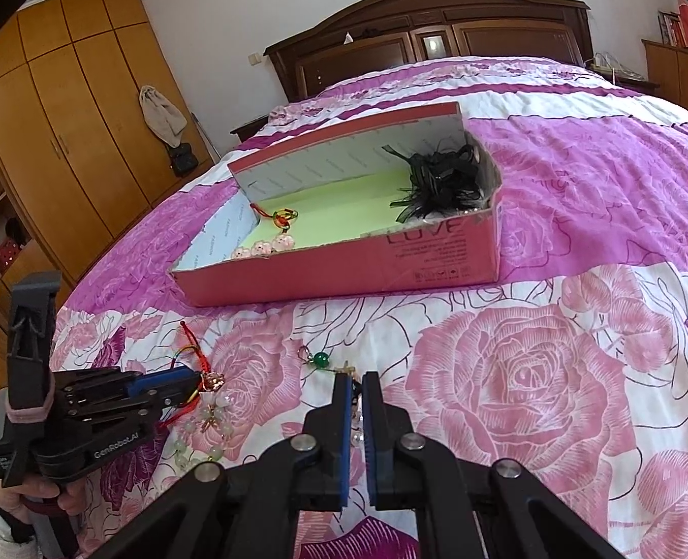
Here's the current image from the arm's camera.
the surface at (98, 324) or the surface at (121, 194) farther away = The surface at (121, 194).
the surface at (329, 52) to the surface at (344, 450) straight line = 2060mm.
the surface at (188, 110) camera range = 2054mm.
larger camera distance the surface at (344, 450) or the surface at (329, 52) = The surface at (329, 52).
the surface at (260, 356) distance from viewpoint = 203mm.
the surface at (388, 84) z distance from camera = 1188mm.
